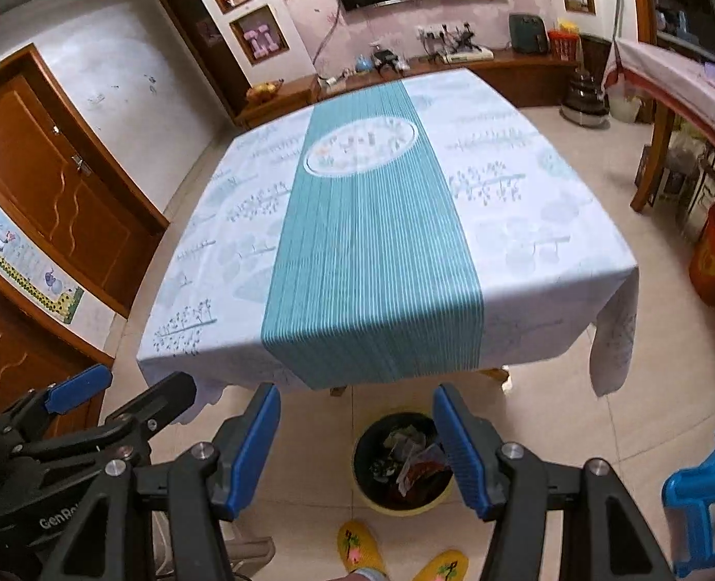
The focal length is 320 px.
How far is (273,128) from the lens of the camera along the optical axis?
70.6cm

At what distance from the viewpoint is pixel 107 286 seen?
172.3 cm

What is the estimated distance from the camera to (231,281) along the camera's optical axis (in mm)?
399

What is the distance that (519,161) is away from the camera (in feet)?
1.19

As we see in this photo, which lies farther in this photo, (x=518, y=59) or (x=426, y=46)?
(x=426, y=46)

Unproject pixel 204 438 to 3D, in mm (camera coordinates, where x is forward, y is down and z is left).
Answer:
(1008, 558, 587)

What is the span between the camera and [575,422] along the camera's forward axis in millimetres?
670

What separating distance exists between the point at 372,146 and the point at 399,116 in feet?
0.38

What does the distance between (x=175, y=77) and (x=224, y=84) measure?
2.302 ft

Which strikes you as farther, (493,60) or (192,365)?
(493,60)

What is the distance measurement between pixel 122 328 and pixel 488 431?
219.3 cm

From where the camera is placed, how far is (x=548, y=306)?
27.4 centimetres

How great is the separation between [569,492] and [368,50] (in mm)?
2368

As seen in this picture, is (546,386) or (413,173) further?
(546,386)

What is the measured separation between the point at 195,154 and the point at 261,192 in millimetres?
2879

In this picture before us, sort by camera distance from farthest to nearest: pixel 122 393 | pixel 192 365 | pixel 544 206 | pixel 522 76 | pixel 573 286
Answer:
pixel 522 76, pixel 122 393, pixel 192 365, pixel 544 206, pixel 573 286

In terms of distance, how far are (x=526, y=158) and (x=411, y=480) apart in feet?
2.20

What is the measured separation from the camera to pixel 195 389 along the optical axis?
0.14 metres

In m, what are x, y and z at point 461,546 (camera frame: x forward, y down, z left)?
(0.585, 0.660, -0.274)

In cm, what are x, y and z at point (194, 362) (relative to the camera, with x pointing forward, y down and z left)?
(36.4, 9.2, 21.2)

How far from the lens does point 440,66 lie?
1.50 meters

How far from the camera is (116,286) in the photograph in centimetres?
180.0

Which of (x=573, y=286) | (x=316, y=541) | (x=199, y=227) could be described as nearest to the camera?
(x=573, y=286)
